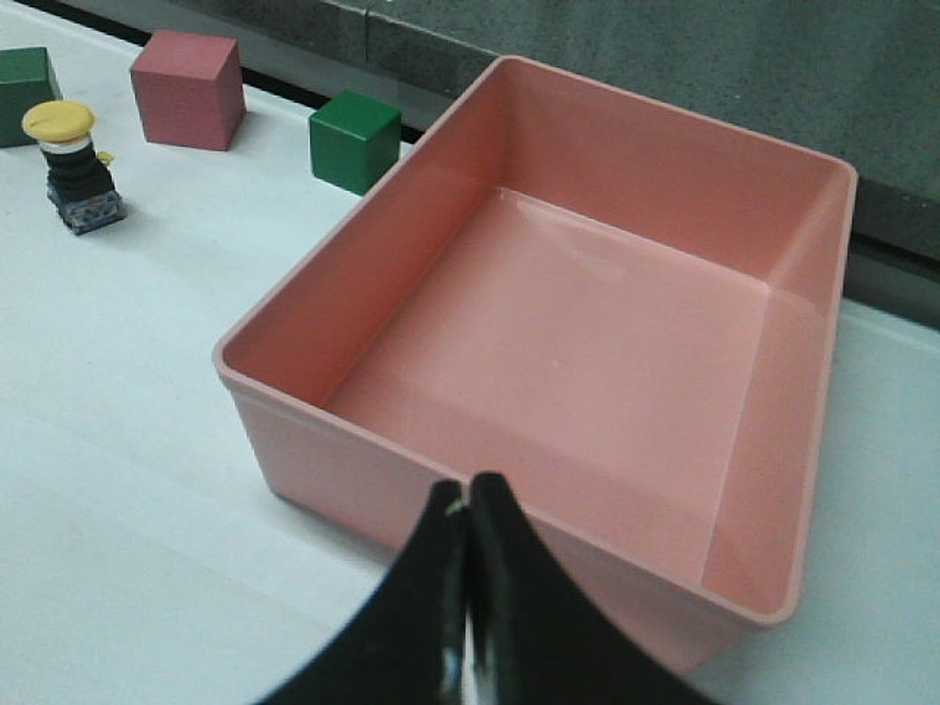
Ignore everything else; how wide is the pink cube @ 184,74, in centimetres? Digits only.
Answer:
8.0
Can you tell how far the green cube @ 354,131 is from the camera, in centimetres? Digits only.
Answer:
50.2
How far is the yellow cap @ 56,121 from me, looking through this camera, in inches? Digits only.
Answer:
16.7
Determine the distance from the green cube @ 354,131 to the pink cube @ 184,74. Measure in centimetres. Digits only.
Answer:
12.5
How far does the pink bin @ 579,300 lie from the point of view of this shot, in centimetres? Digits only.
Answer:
48.2
